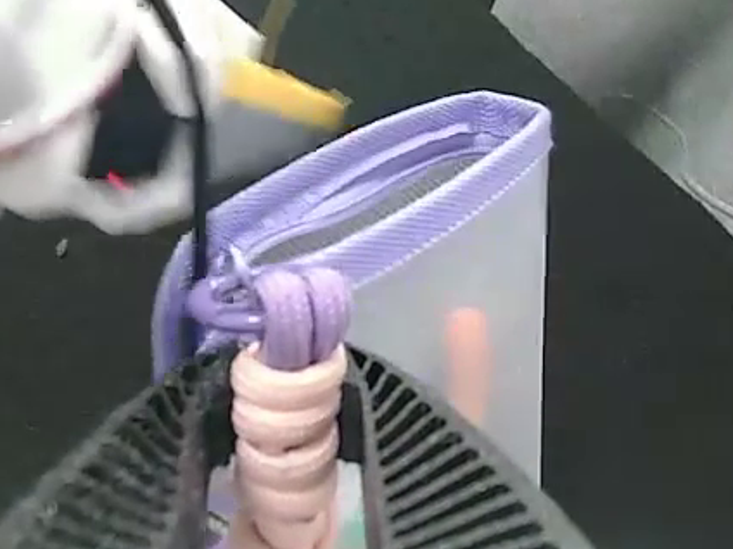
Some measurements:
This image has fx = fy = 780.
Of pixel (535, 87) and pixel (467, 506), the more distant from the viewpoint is pixel (535, 87).
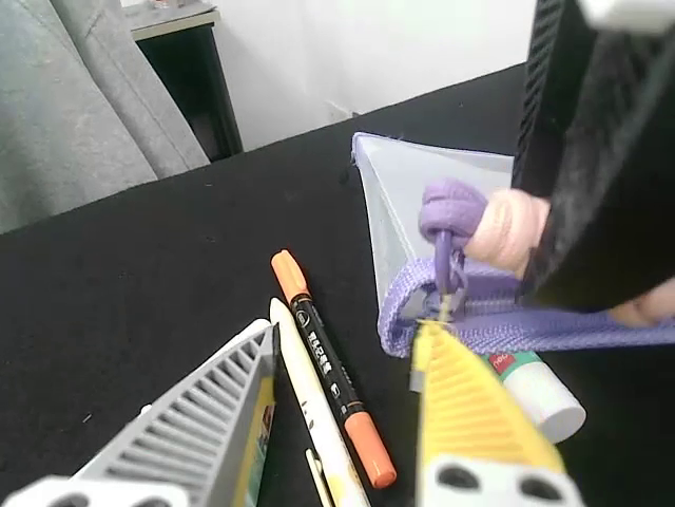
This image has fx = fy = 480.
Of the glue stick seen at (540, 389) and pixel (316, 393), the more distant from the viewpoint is pixel (316, 393).
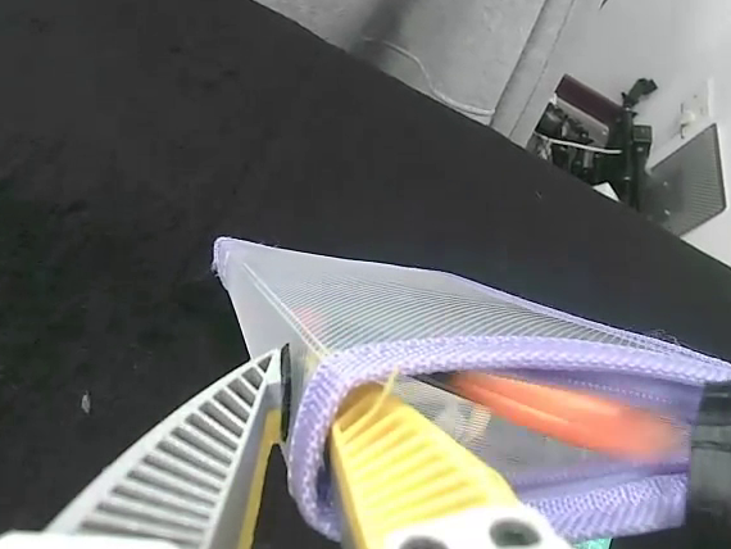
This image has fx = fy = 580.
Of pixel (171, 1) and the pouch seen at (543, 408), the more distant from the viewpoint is pixel (171, 1).
